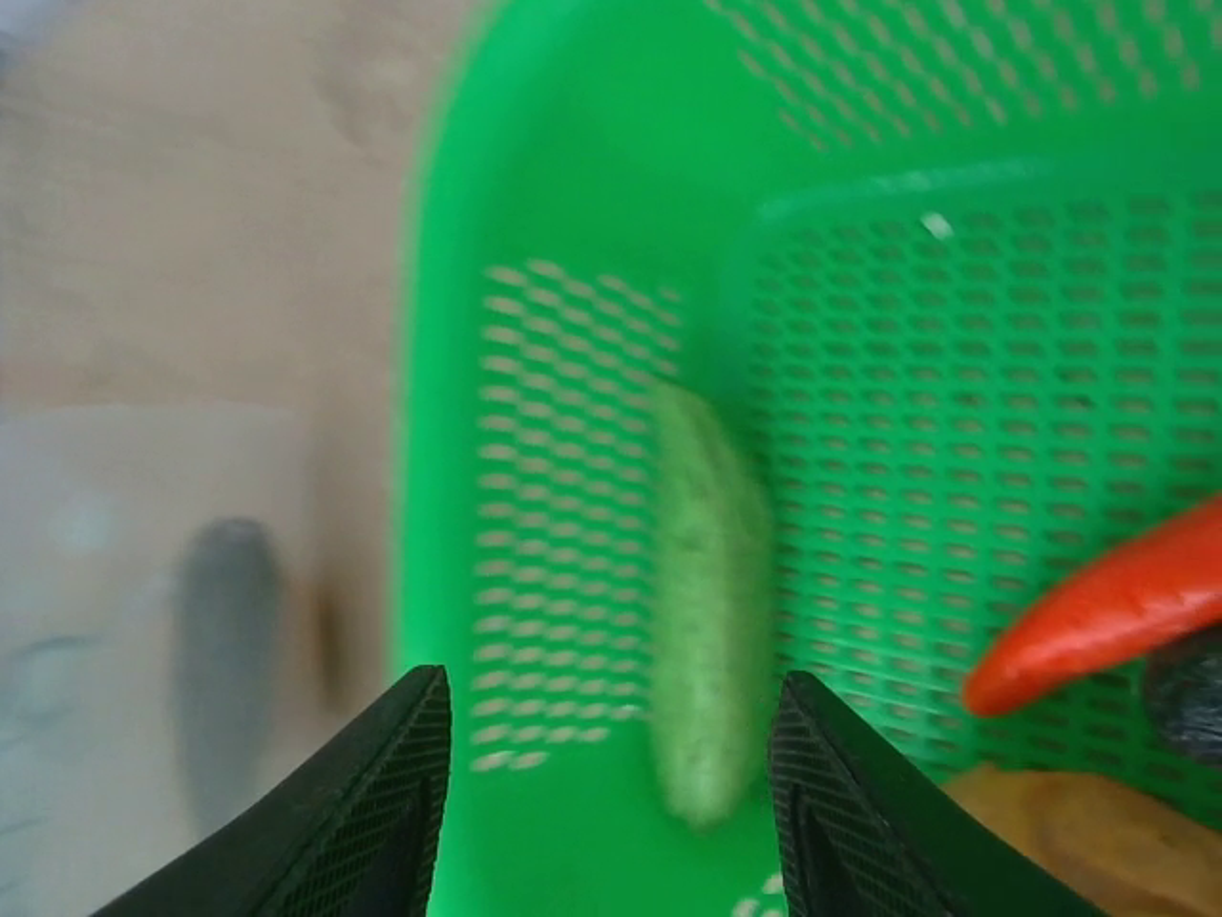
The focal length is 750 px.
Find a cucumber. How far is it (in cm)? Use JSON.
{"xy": [715, 619], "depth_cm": 20.5}
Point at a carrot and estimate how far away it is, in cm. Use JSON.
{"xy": [1148, 593], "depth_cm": 15.8}
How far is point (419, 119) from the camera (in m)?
0.316
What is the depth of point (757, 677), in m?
0.211
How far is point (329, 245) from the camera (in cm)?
35.2
